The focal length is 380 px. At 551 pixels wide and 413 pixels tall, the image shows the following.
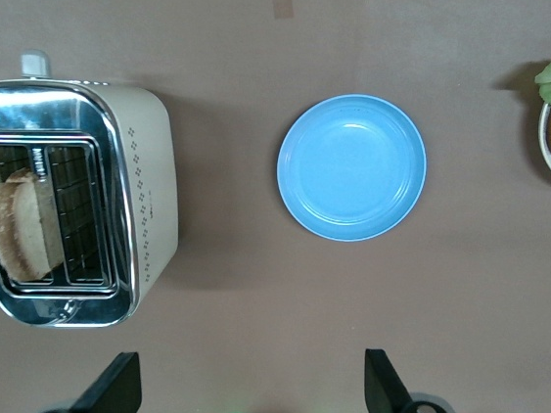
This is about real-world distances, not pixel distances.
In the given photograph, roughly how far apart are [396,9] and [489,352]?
0.545 m

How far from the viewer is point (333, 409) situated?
0.650m

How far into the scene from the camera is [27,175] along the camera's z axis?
0.349m

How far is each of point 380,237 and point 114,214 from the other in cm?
36.7

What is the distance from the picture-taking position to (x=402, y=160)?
51.6cm

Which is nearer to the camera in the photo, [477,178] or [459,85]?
[459,85]

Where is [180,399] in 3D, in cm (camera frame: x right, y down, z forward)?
(-16.5, 33.6, 64.9)

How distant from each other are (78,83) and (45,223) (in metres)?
0.136

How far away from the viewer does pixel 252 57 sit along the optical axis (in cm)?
49.4

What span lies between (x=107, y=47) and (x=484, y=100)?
50.2 centimetres

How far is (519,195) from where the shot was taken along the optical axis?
1.766 ft

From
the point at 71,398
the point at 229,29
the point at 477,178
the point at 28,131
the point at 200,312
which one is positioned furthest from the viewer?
the point at 71,398

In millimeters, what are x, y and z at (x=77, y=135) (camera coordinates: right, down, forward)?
(-177, -63, 341)

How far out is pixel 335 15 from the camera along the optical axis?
1.570 feet

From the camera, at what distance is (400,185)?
52.5 centimetres

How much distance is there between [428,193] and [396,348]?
263 millimetres

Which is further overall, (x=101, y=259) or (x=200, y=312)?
(x=200, y=312)

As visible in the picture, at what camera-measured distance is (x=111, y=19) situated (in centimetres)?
48.4

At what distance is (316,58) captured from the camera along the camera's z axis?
493 mm

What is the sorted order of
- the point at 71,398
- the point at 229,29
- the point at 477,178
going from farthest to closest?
the point at 71,398 → the point at 477,178 → the point at 229,29

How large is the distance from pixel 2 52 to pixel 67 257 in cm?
31.0

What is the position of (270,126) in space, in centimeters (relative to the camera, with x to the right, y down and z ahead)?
(-0.7, -10.8, 51.8)

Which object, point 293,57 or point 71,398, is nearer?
point 293,57
